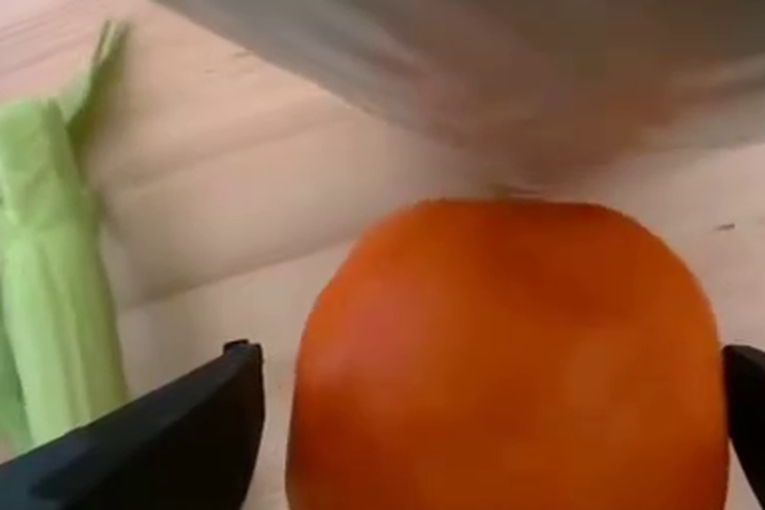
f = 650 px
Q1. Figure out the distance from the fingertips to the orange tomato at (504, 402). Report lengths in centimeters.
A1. The orange tomato at (504, 402) is 2.6 cm away.

